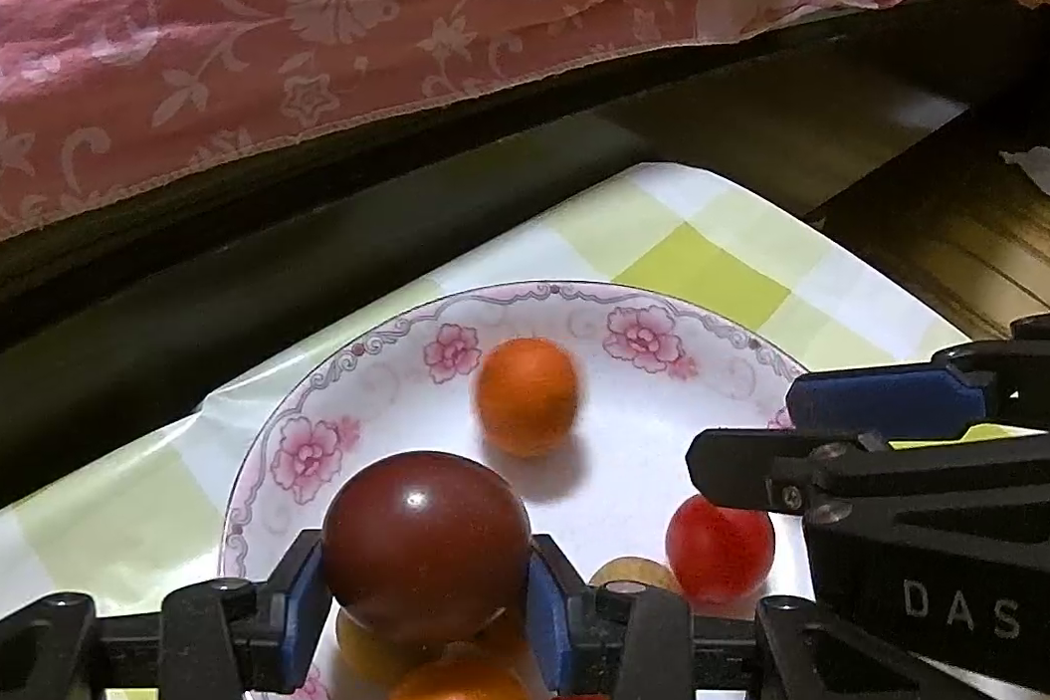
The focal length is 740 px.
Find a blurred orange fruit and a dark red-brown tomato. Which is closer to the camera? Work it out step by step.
Blurred orange fruit: pixel (525, 395), depth: about 19.9 cm
Dark red-brown tomato: pixel (426, 545), depth: about 12.4 cm
Compare the depths: 12.4 < 19.9
Closer: dark red-brown tomato
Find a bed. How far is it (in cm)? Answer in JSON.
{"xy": [119, 15], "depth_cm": 18.0}
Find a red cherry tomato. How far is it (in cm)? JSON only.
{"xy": [720, 548], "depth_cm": 17.1}
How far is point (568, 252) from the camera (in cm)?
28.3
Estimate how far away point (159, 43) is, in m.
0.188
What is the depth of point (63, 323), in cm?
20.5
